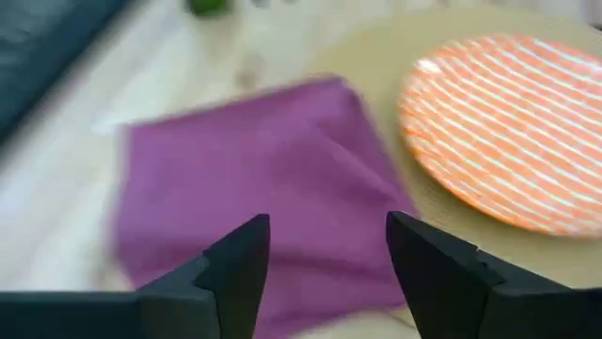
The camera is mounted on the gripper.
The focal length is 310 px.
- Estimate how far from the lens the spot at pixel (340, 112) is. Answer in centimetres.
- About 28.1 cm.
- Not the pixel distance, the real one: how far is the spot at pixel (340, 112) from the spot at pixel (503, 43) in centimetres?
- About 21.0 cm.
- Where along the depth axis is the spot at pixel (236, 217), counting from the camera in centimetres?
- About 25.9 cm.
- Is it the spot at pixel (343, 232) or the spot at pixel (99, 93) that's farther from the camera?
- The spot at pixel (99, 93).
